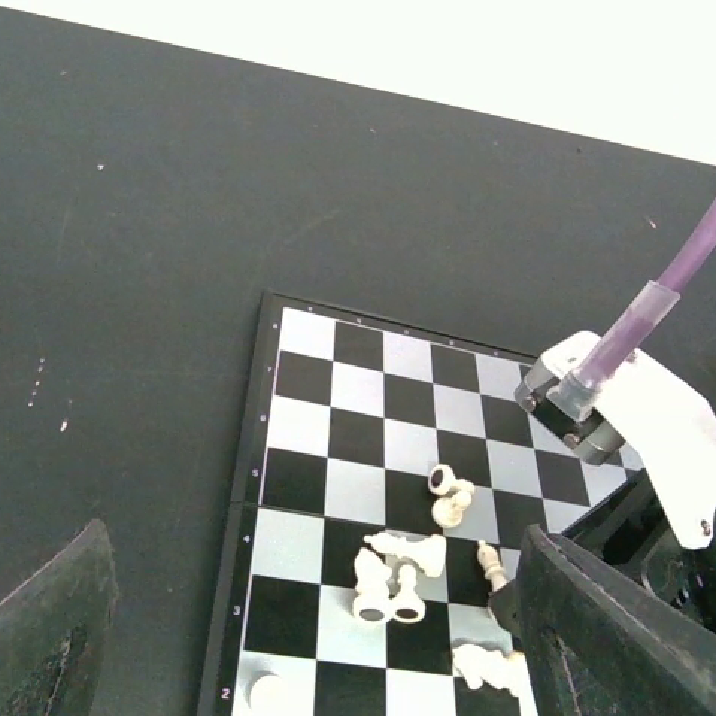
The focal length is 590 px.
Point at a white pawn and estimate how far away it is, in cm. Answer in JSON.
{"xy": [428, 552], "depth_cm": 27.3}
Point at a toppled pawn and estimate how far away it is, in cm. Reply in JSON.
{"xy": [373, 603], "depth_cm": 25.1}
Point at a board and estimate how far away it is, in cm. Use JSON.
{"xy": [363, 402], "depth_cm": 33.1}
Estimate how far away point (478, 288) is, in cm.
44.1
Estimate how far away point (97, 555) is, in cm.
8.9
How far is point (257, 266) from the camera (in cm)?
39.1
